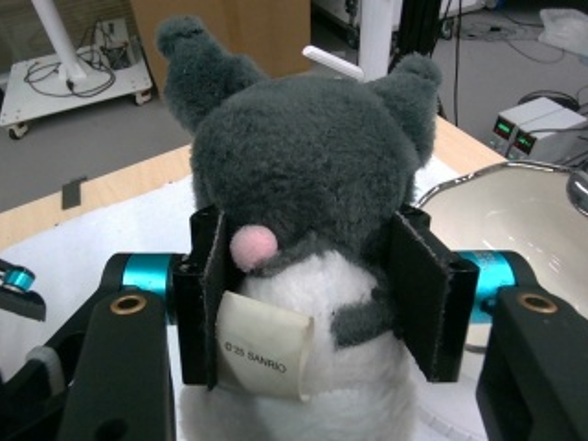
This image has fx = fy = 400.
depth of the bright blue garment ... Not found.
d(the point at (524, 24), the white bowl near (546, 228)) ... 244 cm.
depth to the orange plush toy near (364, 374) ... Not in frame.
